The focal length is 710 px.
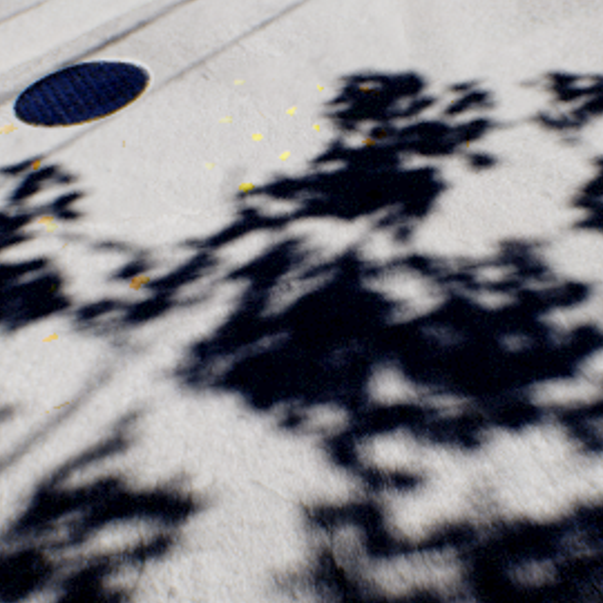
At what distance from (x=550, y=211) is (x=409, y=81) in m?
1.86

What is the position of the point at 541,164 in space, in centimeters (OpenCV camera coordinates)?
(155, -89, 444)

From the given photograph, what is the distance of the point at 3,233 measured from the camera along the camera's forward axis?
4775 millimetres

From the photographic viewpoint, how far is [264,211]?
4527mm

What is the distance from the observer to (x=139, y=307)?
13.4 feet

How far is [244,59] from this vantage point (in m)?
6.09

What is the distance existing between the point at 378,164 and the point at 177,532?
270 cm

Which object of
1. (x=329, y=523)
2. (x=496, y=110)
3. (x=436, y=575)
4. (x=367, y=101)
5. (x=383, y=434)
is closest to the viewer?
(x=436, y=575)

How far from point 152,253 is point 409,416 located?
1.97m

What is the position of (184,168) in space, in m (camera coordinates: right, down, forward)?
(-0.80, -0.94, 5.01)

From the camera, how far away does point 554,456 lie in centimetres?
302

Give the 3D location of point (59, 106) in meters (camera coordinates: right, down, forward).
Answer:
(-1.97, -1.63, 5.95)

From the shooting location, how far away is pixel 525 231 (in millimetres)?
4028

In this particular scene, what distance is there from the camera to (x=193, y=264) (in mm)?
4267

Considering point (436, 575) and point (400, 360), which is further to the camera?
point (400, 360)

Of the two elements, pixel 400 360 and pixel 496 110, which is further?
pixel 496 110

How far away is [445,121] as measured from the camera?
494cm

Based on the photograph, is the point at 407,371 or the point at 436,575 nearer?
the point at 436,575

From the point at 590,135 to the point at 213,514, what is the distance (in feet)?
11.1

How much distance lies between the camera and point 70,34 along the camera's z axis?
700cm

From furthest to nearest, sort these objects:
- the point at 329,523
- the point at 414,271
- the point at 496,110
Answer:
the point at 496,110 → the point at 414,271 → the point at 329,523

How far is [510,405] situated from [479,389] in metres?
0.16

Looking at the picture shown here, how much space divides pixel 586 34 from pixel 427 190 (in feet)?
7.79
